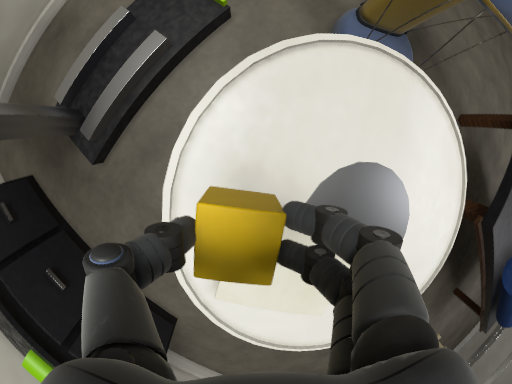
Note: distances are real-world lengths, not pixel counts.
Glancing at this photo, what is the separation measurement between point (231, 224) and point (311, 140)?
0.366 metres

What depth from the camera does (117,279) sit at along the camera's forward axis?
0.065 metres

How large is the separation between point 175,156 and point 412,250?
29.20 inches

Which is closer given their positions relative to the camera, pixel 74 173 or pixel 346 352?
pixel 346 352

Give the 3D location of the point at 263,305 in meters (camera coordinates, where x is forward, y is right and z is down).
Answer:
(0.511, 0.020, 0.303)

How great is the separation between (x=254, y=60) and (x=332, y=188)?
33.6cm

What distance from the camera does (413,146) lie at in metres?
0.462

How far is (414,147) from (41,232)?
1.959 meters

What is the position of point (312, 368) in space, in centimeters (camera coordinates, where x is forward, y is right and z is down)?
(171.4, 62.4, 195.0)

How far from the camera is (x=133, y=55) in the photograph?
2.570 feet

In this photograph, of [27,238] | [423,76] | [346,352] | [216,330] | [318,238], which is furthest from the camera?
[216,330]

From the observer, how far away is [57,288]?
2.481 feet

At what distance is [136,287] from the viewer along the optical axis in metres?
0.070

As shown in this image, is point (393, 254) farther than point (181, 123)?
No

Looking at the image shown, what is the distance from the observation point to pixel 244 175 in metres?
0.458

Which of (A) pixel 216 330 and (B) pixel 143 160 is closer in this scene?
(B) pixel 143 160

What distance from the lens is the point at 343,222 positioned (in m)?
0.107

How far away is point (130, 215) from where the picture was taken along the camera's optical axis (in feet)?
3.937

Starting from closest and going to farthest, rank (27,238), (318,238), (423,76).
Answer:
(318,238), (423,76), (27,238)

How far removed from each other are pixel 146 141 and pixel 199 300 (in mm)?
961

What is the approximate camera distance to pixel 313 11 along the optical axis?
957mm

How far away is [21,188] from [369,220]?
207.4cm

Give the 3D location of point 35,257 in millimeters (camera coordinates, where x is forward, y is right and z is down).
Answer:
(736, -1335, 397)
